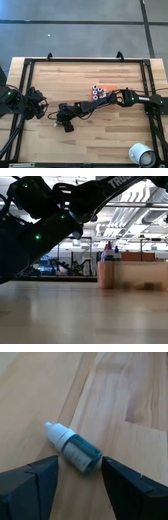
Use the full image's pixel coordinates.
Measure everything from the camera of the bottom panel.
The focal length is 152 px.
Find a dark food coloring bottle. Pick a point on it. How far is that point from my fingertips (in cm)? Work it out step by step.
Where the fingertips would meet: pixel (82, 462), depth ≈ 10.9 cm
Dark food coloring bottle: pixel (74, 449), depth ≈ 10.0 cm
Forward = object depth - fingertip depth = 10.0 - 10.9 = -0.9 cm
Right of the fingertips ≈ -0.6 cm
Down from the fingertips ≈ -1.0 cm
Distance = √(forward² + right² + down²) = √((-0.9)² + (-0.6)² + (-1.0)²) = 1.5 cm
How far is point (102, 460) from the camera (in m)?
0.103
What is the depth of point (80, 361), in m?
0.162
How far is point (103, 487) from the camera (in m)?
0.102
